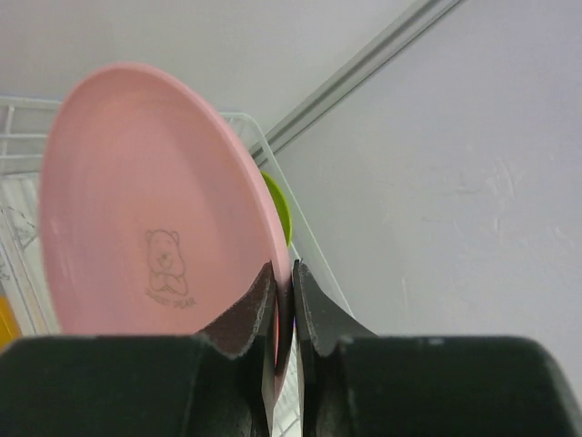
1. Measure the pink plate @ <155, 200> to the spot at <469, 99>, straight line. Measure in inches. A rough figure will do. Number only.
16
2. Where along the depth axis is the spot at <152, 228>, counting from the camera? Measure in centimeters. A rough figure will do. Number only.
19
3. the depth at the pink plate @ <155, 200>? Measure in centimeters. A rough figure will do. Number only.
18
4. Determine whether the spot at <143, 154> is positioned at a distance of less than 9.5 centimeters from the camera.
No
